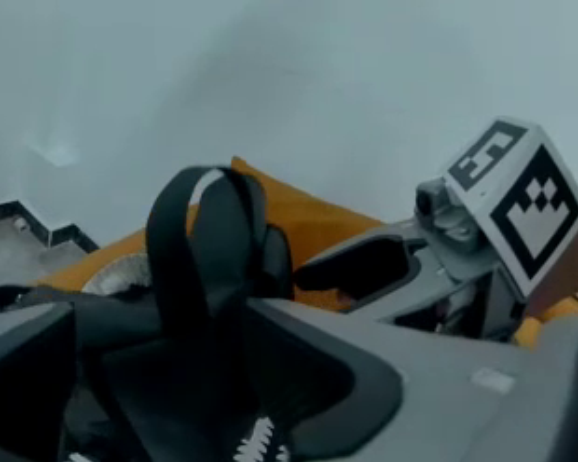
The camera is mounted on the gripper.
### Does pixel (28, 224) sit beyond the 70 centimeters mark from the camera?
yes

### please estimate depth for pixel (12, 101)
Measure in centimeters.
Somewhere near 60.0 centimeters.

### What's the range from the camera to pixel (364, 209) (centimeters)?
The depth is 79.8 centimeters.

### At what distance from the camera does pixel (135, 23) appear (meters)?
Approximately 0.644 meters.

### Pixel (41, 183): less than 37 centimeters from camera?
no

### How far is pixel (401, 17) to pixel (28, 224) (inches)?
Approximately 62.3 inches.

